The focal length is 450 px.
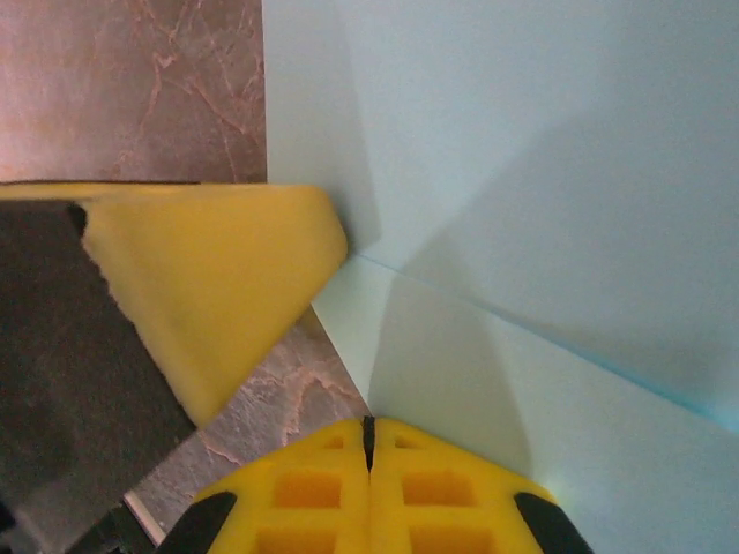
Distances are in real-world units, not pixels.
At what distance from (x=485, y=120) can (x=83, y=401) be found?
0.221 feet

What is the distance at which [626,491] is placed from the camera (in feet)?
0.20

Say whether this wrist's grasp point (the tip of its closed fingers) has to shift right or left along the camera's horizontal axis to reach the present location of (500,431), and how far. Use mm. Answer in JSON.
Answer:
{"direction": "right", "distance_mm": 20}

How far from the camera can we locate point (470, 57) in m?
0.06

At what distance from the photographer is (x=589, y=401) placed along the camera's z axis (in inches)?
2.41

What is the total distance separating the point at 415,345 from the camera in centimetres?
8.1

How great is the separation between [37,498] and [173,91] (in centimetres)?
9.8

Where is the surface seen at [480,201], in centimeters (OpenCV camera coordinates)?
(1.5, -1.0, 6.5)

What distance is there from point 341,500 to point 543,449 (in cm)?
3.1

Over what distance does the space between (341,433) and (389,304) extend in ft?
0.08

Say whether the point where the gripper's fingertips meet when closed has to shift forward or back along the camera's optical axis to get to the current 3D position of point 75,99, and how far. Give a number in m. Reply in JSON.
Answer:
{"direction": "forward", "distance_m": 0.084}

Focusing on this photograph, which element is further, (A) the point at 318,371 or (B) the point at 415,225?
(A) the point at 318,371

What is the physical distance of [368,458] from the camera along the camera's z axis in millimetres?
74

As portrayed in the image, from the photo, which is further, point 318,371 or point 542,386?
point 318,371

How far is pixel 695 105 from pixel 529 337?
3.4 centimetres

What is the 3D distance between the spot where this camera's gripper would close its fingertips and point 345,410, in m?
0.01

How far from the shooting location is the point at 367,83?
7.4cm

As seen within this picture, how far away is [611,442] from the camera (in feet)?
0.20

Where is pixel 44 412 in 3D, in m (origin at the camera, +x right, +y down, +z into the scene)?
(-0.045, 0.019, 0.061)

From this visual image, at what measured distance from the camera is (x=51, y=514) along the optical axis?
0.210 ft

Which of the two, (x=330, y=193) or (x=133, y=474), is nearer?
(x=133, y=474)

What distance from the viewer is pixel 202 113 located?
11.2cm

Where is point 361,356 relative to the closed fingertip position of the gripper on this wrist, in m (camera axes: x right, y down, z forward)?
(-0.003, -0.018, -0.001)

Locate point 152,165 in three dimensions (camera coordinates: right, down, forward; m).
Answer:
(-0.070, -0.034, 0.141)
